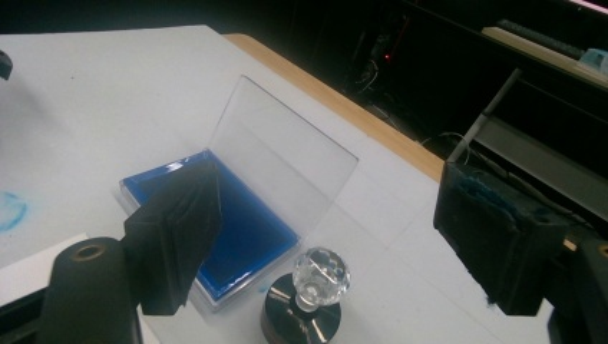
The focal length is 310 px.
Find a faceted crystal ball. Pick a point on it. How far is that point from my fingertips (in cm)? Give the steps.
Where the fingertips would meet: at (328, 190), depth ~ 11.2 cm
Faceted crystal ball: at (321, 274), depth ~ 17.2 cm
Ahead = object depth - fingertip depth = 17.2 - 11.2 = 6.0 cm
Right of the fingertips ~ 0.1 cm
Down from the fingertips ~ 5.0 cm
Total distance = sqrt(ahead**2 + right**2 + down**2) = sqrt(6.0**2 + 0.1**2 + 5.0**2) = 7.8 cm
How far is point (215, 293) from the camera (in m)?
0.21
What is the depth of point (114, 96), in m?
0.36
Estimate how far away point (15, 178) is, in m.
0.25
